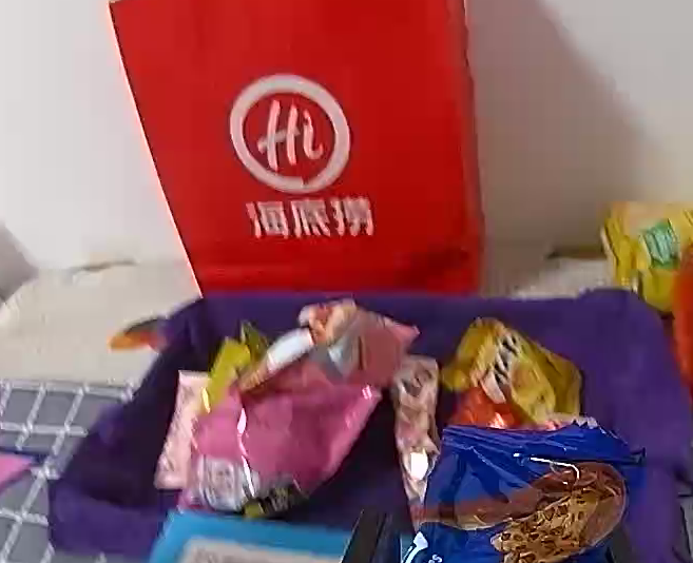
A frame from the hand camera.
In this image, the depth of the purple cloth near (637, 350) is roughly 0.361 m.
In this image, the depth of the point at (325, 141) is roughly 0.419 m.
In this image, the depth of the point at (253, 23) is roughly 0.383 m.
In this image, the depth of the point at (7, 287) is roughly 0.720 m.
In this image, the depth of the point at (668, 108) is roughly 0.469 m.
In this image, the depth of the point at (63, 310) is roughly 0.606 m.
